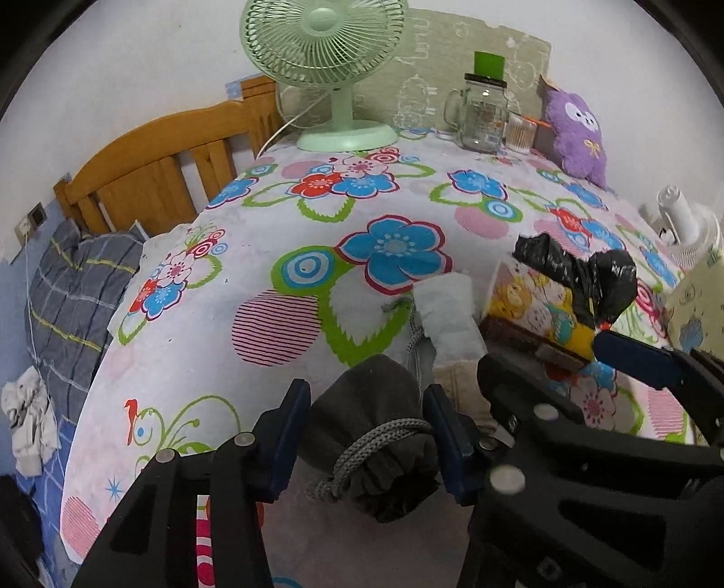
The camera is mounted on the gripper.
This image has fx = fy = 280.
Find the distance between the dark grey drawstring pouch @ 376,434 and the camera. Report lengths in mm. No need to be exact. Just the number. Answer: 82
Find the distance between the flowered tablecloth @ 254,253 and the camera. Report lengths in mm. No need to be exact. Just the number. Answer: 206
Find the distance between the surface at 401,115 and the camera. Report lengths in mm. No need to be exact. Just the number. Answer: 459
